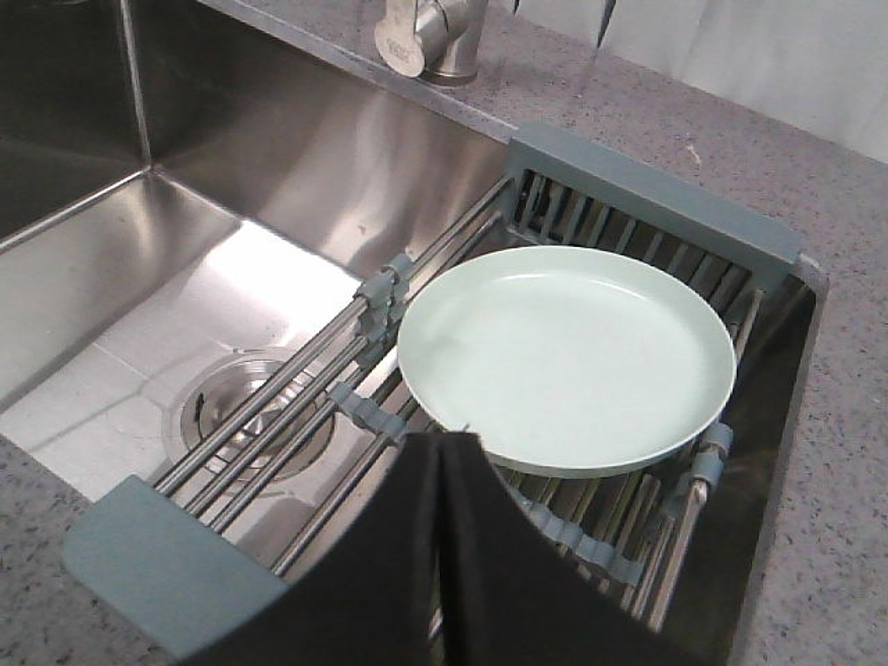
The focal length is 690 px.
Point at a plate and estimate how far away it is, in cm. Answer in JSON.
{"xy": [568, 354], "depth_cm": 37.7}
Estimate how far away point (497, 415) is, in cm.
34.0
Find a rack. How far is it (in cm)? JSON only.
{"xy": [167, 562], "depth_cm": 20.4}
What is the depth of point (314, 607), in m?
0.067
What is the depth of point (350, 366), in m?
0.360
